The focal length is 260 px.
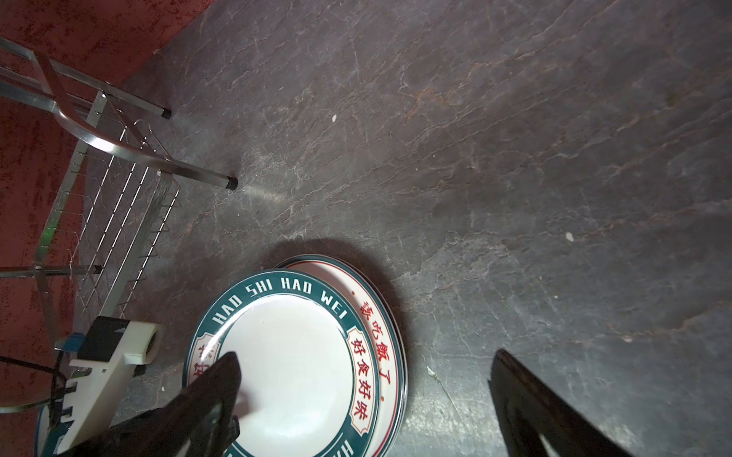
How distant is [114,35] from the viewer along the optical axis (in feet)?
1.590

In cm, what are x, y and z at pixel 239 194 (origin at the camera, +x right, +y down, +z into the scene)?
(-15.9, -3.4, 33.8)

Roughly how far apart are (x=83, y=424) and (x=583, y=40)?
43.9 centimetres

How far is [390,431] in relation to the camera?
0.192 m

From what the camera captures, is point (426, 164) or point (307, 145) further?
point (307, 145)

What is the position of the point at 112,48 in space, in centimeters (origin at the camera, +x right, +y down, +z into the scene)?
(-49.1, -32.1, 50.7)

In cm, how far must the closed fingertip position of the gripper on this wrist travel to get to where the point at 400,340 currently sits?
11.8

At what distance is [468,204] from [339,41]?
225 mm

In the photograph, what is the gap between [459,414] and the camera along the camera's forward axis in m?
0.195

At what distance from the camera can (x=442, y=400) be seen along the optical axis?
0.202 metres

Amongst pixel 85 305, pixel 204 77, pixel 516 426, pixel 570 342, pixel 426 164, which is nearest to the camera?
pixel 516 426

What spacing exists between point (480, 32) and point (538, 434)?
262mm

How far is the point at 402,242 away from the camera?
0.232 metres

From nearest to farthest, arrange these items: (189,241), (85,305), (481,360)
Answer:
(481,360) → (189,241) → (85,305)

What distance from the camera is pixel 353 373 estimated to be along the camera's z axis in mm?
211

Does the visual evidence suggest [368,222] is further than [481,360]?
Yes

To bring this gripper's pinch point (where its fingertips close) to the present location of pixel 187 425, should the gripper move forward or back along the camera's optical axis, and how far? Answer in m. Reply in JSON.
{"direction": "back", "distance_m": 0.024}

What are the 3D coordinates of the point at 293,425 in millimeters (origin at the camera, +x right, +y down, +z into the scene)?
(-61, 171, 231)

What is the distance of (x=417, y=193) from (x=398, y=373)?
13.8cm

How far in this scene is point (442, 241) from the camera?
0.216 meters

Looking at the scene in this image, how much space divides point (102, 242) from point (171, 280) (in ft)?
0.857

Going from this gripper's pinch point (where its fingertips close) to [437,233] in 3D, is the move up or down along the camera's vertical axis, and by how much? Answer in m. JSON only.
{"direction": "up", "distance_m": 0.042}

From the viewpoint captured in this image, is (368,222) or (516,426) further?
(368,222)

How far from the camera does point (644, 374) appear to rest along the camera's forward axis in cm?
15.4

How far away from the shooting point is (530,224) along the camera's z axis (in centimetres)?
18.9

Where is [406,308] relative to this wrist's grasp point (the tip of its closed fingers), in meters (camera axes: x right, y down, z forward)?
(0.040, 0.019, 0.129)

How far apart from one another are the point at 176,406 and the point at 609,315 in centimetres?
22.9
